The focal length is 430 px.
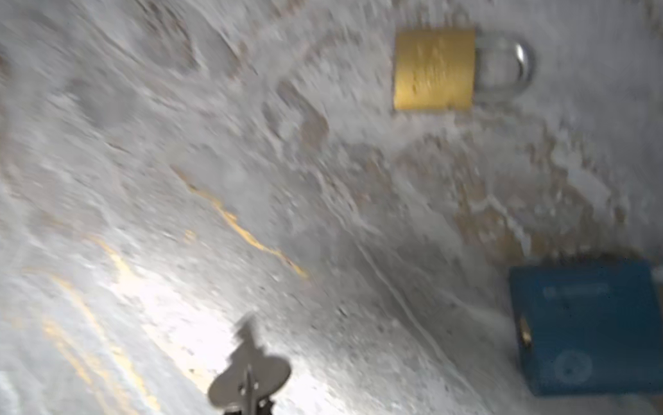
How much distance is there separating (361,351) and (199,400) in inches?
2.58

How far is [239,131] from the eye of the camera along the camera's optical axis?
160 mm

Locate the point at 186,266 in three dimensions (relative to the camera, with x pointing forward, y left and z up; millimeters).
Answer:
(163, 58, -22)

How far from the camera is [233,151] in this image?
0.526 ft

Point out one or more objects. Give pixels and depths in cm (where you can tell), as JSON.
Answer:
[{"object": "blue padlock", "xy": [586, 328], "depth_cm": 14.7}, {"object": "key", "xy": [248, 378]}]

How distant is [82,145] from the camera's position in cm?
16.2

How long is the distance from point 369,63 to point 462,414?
0.119 metres

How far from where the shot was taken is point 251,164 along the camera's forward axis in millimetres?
161

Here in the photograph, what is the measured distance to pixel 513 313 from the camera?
160 mm

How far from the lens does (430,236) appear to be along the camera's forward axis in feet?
0.526

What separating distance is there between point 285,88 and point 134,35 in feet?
0.216

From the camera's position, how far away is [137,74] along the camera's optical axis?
16.0 centimetres

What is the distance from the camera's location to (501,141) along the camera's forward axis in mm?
159

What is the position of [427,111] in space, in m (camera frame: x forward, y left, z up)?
(0.158, -0.032, 0.032)

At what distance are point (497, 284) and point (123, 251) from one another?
139mm
